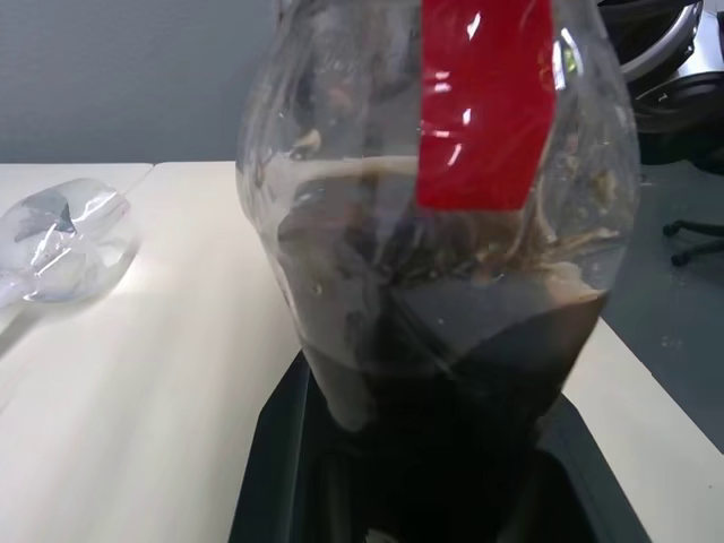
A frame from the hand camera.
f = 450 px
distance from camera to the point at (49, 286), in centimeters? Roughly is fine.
25
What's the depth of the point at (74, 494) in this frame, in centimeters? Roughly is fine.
18
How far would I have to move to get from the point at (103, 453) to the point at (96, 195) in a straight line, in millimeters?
159
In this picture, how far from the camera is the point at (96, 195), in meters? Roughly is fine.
0.27
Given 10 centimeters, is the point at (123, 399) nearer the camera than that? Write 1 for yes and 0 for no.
0
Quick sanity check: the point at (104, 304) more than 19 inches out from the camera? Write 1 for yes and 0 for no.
0
